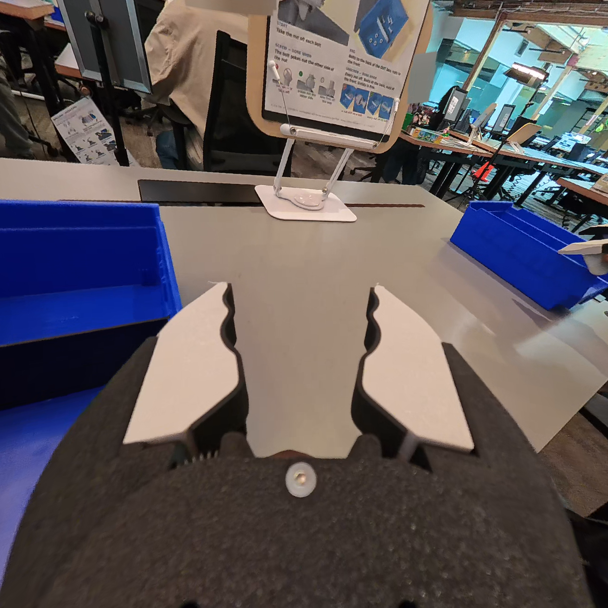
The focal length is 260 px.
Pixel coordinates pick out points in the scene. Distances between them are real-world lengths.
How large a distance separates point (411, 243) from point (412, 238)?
0.030 meters

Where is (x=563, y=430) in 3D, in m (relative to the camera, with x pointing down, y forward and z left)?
(0.613, 1.240, -1.260)

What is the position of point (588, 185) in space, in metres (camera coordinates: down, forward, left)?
(-0.669, 1.442, -1.610)

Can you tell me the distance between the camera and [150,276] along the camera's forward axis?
0.319m

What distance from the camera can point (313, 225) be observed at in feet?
1.820

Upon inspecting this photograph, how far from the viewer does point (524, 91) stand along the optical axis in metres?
4.684

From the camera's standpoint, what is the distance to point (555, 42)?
492.9 centimetres

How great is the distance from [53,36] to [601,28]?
26.579 feet

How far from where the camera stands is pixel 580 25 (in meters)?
4.585

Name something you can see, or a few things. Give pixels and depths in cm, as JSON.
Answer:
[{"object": "wood-backed stand", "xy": [306, 204], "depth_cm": 60.1}, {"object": "printed instruction sheet", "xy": [335, 66], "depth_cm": 43.3}]

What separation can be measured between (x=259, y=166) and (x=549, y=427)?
55.62 inches

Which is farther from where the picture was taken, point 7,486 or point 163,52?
point 163,52

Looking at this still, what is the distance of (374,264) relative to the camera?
0.497 meters

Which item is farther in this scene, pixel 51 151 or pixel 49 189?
pixel 51 151

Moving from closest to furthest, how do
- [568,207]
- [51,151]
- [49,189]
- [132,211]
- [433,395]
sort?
1. [433,395]
2. [132,211]
3. [49,189]
4. [568,207]
5. [51,151]

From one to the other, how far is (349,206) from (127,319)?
1.890ft

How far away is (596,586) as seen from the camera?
242 mm

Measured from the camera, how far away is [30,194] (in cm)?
40.3
